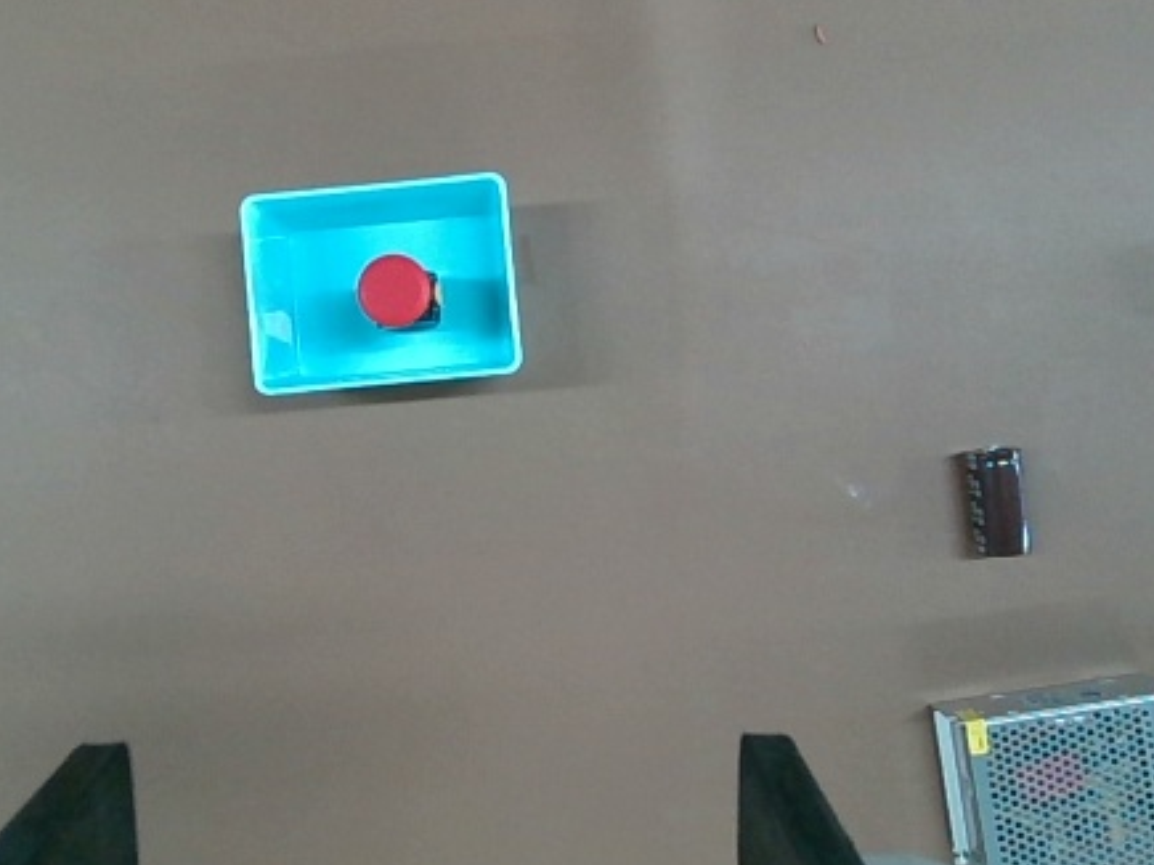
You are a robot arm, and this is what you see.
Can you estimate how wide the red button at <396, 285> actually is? 3.9 cm
